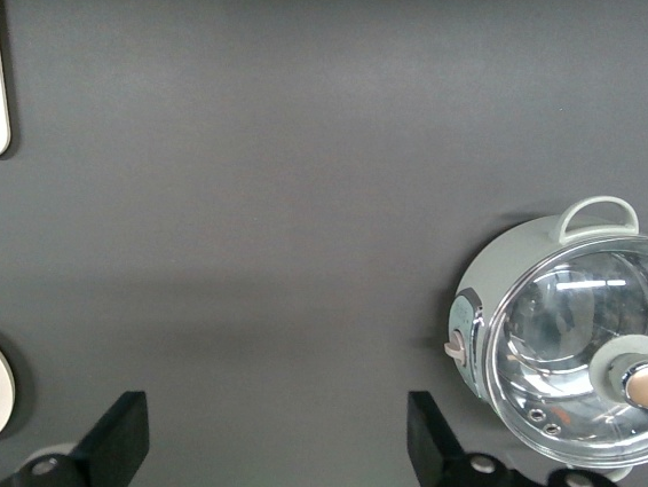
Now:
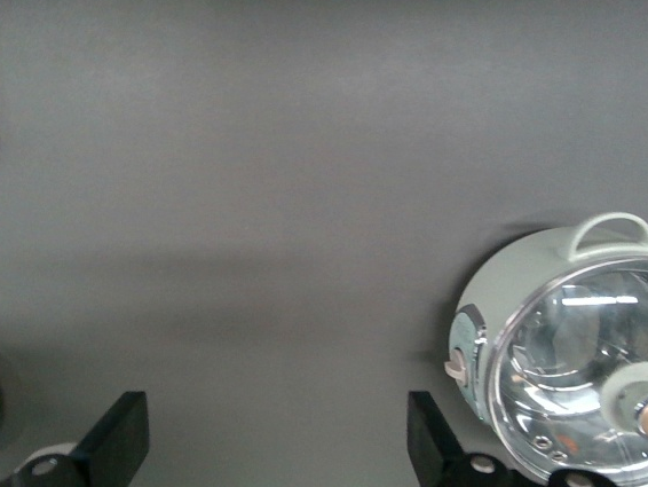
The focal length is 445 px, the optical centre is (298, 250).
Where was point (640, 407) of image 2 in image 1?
[626, 376]
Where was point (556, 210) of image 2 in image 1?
[549, 200]
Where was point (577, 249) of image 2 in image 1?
[566, 231]
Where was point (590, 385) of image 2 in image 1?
[585, 367]
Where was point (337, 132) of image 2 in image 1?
[341, 127]
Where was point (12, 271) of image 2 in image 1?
[31, 260]
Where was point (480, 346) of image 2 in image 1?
[477, 328]
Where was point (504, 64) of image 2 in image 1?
[497, 63]
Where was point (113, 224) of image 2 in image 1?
[129, 215]
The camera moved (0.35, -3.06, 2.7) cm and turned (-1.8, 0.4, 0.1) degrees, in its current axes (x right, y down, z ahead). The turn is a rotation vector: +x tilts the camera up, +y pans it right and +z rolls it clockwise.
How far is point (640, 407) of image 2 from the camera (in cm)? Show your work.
Same point in image 1: (626, 376)
Lens distortion: small
Corrected for the turn = (626, 376) rotated by (1.8, -0.4, -0.1) degrees = (619, 360)
Disparity in y = 360 - 407 = -47 px
Pixels from centre = 360 - 250 = 110 px
Depth = (focal length · move down - pixels from centre · move ahead) / disparity = (445 · (-3.06) - 110 · 2.7) / (-47) = (-1361.7 - 297) / (-47) = -1658.7 / (-47) = 35.3 cm
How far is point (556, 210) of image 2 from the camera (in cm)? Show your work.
Same point in image 1: (549, 200)
Lens distortion: small
Corrected for the turn = (549, 200) rotated by (1.8, -0.4, -0.1) degrees = (546, 186)
Disparity in y = 186 - 210 = -24 px
Pixels from centre = 186 - 250 = -64 px
Depth = (focal length · move down - pixels from centre · move ahead) / disparity = (445 · (-3.06) - (-64) · 2.7) / (-24) = (-1361.7 - (-172.8)) / (-24) = -1188.9 / (-24) = 49.5 cm
